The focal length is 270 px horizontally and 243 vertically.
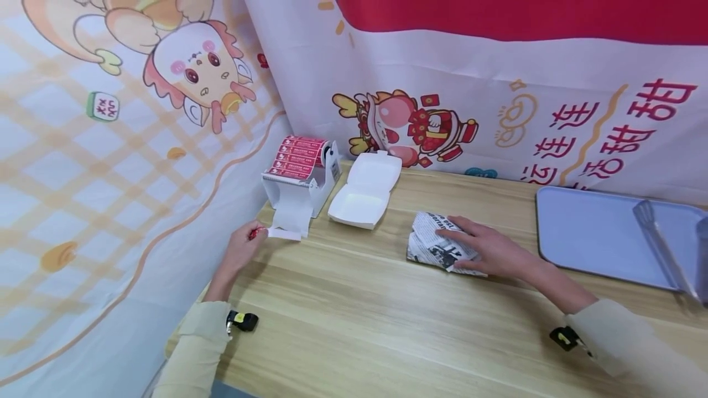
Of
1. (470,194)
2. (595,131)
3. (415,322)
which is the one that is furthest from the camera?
(470,194)

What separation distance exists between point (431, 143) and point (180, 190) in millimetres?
562

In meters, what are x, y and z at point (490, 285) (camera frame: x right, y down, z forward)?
(0.249, 0.184, 0.506)

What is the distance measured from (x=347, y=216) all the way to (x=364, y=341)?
0.883 ft

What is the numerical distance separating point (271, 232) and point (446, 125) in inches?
18.45

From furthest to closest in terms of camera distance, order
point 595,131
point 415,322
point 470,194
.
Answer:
point 470,194, point 595,131, point 415,322

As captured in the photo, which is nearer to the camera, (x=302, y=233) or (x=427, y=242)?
(x=427, y=242)

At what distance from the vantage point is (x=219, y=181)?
0.588 m

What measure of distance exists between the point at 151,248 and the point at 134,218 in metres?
0.085

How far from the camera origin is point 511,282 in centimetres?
50.0

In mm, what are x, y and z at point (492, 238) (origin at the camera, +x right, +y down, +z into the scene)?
(230, 76, 458)

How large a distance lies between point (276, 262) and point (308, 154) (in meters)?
0.284

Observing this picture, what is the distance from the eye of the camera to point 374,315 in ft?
1.613

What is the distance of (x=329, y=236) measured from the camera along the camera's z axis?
62.1cm

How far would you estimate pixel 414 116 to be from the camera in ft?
1.997

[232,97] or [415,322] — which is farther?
[232,97]

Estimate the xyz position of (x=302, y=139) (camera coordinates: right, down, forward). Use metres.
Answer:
(-0.138, -0.160, 0.647)

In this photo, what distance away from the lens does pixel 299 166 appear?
625 mm

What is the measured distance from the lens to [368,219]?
22.93 inches

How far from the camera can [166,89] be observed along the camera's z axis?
0.434 m

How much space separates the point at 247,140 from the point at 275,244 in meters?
0.276

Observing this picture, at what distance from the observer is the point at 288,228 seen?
0.626 m
